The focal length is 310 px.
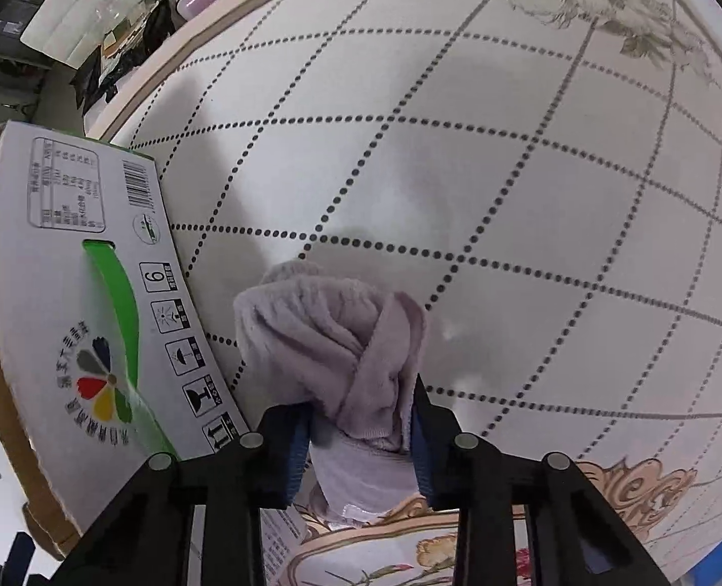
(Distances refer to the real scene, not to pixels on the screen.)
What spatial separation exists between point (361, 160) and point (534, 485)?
0.14 m

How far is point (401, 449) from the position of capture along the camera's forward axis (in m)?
0.10

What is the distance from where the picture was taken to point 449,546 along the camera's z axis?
0.457 ft

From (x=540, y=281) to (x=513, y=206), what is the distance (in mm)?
35

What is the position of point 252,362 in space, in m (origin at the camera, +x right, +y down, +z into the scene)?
(-0.038, 0.024, 0.104)

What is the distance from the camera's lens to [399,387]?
0.11 meters

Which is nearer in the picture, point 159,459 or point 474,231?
point 159,459

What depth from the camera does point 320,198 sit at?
0.14 meters

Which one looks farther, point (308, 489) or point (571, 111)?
point (308, 489)

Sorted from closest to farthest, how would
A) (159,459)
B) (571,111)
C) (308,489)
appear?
(159,459), (571,111), (308,489)

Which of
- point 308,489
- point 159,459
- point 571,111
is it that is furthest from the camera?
point 308,489

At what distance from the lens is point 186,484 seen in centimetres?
6.0

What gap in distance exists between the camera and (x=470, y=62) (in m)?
0.12

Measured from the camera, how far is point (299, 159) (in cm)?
14.3

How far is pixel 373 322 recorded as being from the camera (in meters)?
0.11

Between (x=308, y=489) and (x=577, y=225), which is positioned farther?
(x=308, y=489)

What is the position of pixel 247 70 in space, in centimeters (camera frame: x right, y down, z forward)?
(-6.9, -13.6, 14.6)

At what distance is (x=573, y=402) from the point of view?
4.80 inches

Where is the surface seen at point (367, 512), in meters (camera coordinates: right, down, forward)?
(0.003, 0.098, 0.115)

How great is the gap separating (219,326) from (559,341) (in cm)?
17.5

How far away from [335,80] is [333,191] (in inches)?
2.43

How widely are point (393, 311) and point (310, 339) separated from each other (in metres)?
0.03

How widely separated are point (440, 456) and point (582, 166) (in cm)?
14.0
